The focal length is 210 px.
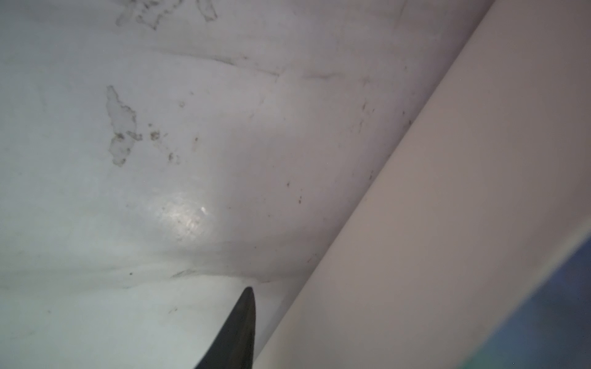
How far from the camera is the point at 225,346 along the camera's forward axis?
0.061 metres

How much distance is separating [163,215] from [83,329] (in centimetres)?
6.9

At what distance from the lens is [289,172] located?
99mm

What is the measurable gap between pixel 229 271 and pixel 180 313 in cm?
3.3

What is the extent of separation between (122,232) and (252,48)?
0.093m

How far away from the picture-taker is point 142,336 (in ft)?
0.352

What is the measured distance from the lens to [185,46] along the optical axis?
0.079m

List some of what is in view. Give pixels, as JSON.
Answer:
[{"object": "tablet screen", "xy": [562, 313]}]

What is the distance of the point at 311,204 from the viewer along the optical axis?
0.345 ft

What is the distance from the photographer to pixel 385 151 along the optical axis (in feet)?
0.345

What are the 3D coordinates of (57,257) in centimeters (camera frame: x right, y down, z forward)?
(-10.2, 3.1, 9.0)

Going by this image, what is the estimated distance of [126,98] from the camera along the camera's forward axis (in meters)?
0.080

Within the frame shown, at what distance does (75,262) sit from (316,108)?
0.125 metres

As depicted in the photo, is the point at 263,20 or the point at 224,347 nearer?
the point at 224,347

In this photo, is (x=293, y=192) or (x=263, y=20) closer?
(x=263, y=20)

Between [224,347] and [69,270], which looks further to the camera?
[69,270]

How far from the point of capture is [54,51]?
2.85 inches

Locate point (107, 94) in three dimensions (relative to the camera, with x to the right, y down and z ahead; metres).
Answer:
(-0.070, -0.031, 0.078)
